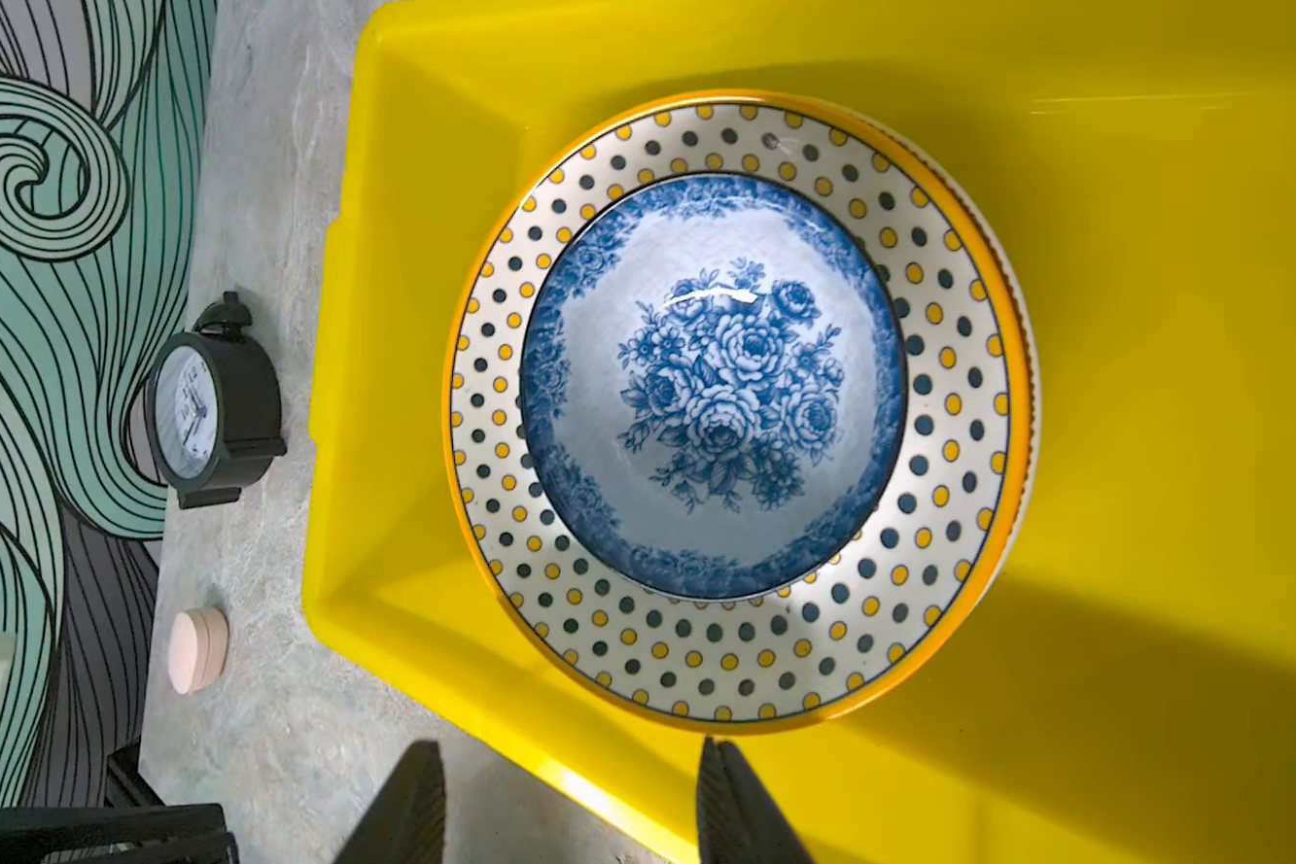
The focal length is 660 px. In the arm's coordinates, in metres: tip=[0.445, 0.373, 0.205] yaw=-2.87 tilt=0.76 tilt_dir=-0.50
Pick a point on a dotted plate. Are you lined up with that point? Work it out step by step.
Dotted plate: pixel (788, 657)
Where the gripper would land, going straight down: (818, 570)
Error right in the picture ~ -0.008 m
Error up in the picture ~ -0.026 m
Picture right, in the arm's axes = (cos(yaw), sin(yaw)) = (cos(-2.87), sin(-2.87)) = (-0.963, -0.268)
Picture up, in the arm's axes = (-sin(yaw), cos(yaw)) = (0.268, -0.963)
Move = error right * picture right + error up * picture up = -0.008 * (-0.963, -0.268) + (-0.026) * (0.268, -0.963) = (0.001, 0.027) m
New position = tip + move = (0.445, 0.373) + (0.001, 0.027) = (0.446, 0.400) m
Length of the move = sqrt(0.001**2 + 0.027**2) = 0.027 m
Lined up (within 0.02 m)? 0.027 >= 0.02, so no
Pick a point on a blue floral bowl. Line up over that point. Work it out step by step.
Blue floral bowl: pixel (711, 361)
Where the gripper would land, going straight down: (818, 570)
Error right in the picture ~ -0.032 m
Error up in the picture ~ 0.069 m
Picture right, in the arm's axes = (cos(yaw), sin(yaw)) = (cos(-2.87), sin(-2.87)) = (-0.963, -0.268)
Picture up, in the arm's axes = (-sin(yaw), cos(yaw)) = (0.268, -0.963)
Move = error right * picture right + error up * picture up = -0.032 * (-0.963, -0.268) + 0.069 * (0.268, -0.963) = (0.049, -0.058) m
New position = tip + move = (0.445, 0.373) + (0.049, -0.058) = (0.494, 0.315) m
Length of the move = sqrt(0.049**2 + (-0.058)**2) = 0.076 m
Lined up already (within 0.02 m)? 0.076 >= 0.02, so no
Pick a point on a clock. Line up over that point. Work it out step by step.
Clock: pixel (212, 401)
Where the gripper would land, going straight down: (818, 570)
Error right in the picture ~ -0.389 m
Error up in the picture ~ 0.063 m
Picture right, in the arm's axes = (cos(yaw), sin(yaw)) = (cos(-2.87), sin(-2.87)) = (-0.963, -0.268)
Picture up, in the arm's axes = (-sin(yaw), cos(yaw)) = (0.268, -0.963)
Move = error right * picture right + error up * picture up = -0.389 * (-0.963, -0.268) + 0.063 * (0.268, -0.963) = (0.391, 0.044) m
New position = tip + move = (0.445, 0.373) + (0.391, 0.044) = (0.836, 0.417) m
Length of the move = sqrt(0.391**2 + 0.044**2) = 0.393 m
Lined up already (within 0.02 m)? 0.393 >= 0.02, so no
